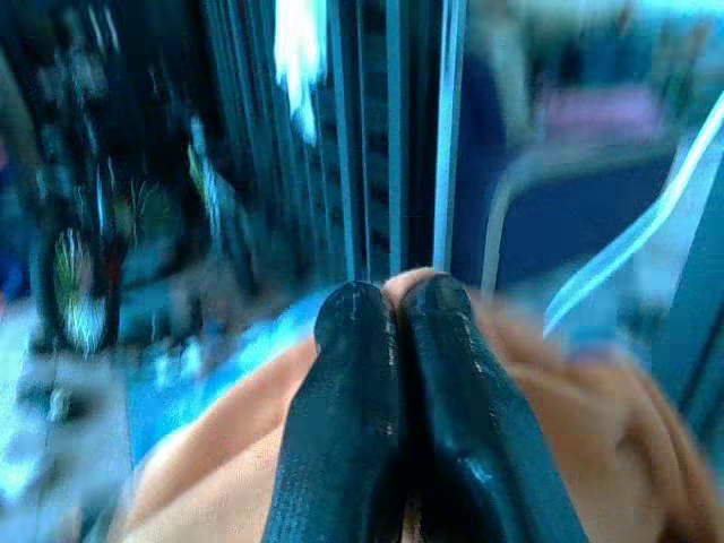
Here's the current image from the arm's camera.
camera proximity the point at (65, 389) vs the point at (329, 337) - The point at (329, 337).
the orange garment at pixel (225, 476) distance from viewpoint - 96 mm.
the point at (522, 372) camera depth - 106 mm.
